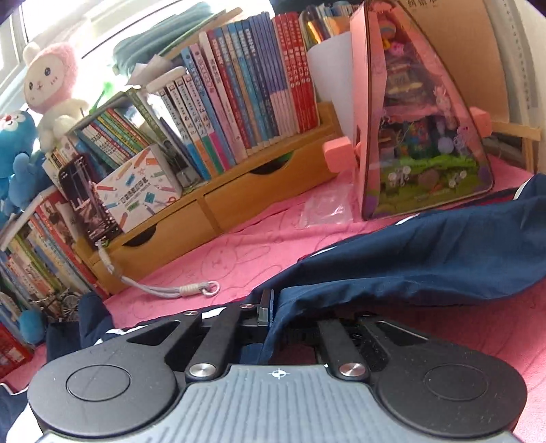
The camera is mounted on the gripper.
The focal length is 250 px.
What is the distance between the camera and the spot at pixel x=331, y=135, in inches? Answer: 15in
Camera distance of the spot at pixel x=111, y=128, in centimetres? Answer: 34cm
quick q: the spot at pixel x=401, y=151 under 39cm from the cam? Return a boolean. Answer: true
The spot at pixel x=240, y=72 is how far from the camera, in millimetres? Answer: 338mm
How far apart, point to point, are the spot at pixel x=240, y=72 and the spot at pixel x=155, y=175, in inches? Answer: 8in
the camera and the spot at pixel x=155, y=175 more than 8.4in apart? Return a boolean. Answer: true
